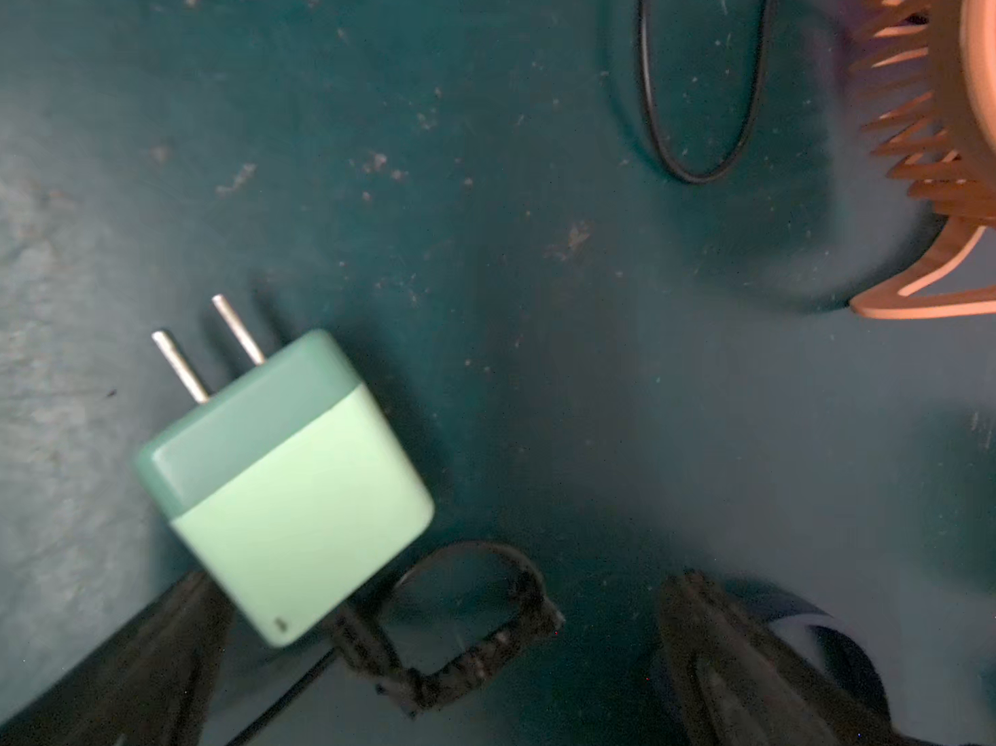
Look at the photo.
Give the straight-line distance between the mint-green adapter and the tool tip. Report lengths in centimeters. Round it. Say it as you would aloud.
Four centimetres
